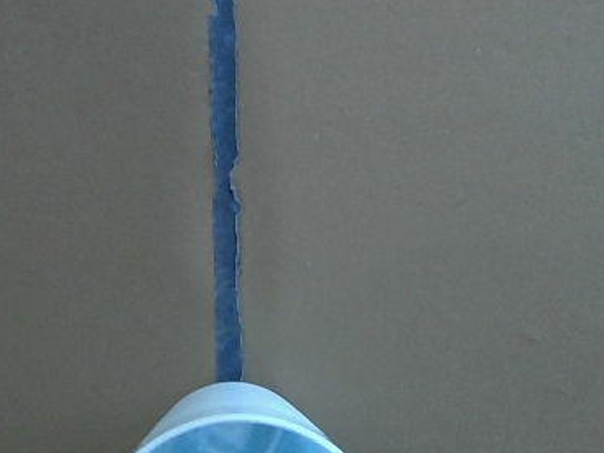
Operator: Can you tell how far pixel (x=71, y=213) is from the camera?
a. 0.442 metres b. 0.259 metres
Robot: b
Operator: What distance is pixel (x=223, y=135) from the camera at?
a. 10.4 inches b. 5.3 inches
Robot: a
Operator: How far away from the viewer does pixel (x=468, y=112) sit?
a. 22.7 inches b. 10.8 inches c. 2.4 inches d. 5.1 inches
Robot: b
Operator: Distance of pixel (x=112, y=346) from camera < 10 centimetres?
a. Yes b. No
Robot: b
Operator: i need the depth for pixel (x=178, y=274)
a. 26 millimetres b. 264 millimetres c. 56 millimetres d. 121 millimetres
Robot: b
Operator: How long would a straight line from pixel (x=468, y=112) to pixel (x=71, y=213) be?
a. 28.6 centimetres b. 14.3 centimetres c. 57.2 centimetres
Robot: b
